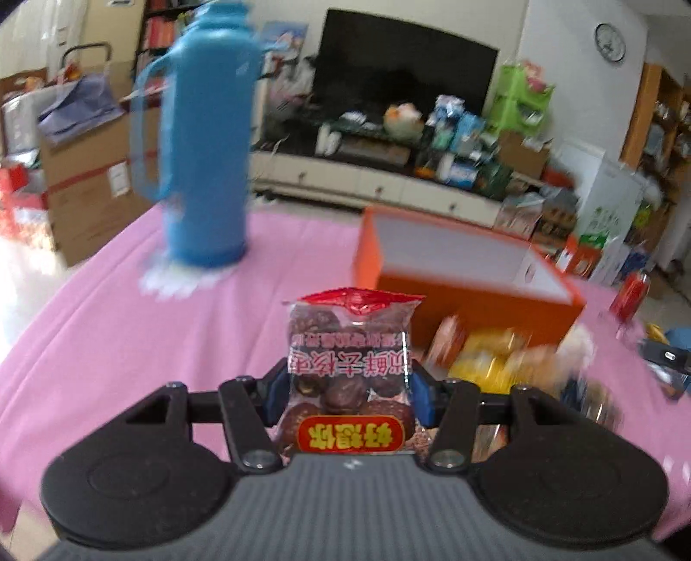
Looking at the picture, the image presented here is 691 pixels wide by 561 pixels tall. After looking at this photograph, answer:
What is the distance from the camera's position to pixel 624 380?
15.38 inches

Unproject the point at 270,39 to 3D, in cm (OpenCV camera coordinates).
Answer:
(-58.8, -167.0, 163.3)

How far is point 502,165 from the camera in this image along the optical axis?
1481 millimetres

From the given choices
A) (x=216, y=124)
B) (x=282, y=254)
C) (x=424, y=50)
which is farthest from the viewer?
(x=424, y=50)

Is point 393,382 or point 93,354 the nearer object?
point 393,382

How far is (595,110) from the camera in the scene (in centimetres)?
168.1

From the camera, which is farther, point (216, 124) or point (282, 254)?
point (282, 254)

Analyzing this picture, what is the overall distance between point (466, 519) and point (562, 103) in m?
2.639

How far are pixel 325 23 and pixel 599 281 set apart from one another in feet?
7.969

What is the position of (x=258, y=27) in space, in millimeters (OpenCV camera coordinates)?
(-684, -1790, 1595)

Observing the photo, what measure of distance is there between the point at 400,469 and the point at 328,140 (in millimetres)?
1707

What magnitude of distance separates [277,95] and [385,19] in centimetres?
77.7

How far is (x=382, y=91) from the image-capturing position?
161.6 cm

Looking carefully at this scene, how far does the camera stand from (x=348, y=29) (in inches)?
55.59

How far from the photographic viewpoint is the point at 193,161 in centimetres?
34.3

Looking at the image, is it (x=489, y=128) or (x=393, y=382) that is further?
(x=489, y=128)

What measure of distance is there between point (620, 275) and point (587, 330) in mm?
1985

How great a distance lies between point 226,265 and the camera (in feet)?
1.446

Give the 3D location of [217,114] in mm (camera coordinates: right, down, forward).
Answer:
(-173, -214, 329)

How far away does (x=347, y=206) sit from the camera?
5.750 ft

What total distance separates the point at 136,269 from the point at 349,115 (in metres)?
1.584

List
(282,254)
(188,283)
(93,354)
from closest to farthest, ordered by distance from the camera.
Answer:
(93,354)
(188,283)
(282,254)

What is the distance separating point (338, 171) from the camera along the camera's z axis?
1.583 m
